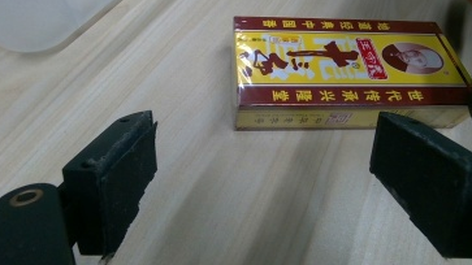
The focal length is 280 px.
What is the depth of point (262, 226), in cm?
12.3
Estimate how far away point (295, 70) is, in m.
0.137
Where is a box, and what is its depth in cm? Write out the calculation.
Position in the image: (325, 72)
Endpoints: (234, 73), (467, 73)
Span in the image = 467 - 234 = 233 px
True span ≈ 11.9 cm
Distance = focal length × true span / span in the image = 280 × 11.9 / 233 = 14.3 cm
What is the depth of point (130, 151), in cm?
7.4
